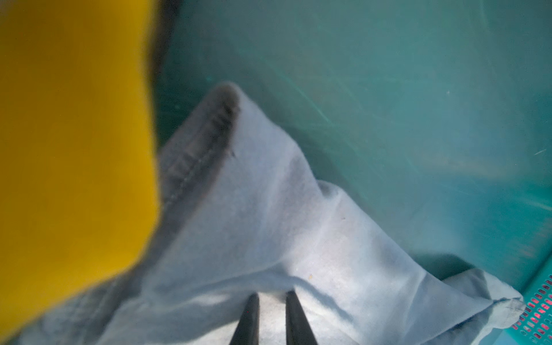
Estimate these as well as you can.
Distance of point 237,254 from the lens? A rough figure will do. I'd estimate 8 cm.
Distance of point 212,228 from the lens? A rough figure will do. I'd estimate 7 cm.
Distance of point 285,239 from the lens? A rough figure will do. I'd estimate 8 cm.
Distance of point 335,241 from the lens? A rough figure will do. I'd estimate 10 cm.
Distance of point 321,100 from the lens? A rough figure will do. I'd estimate 7 cm.
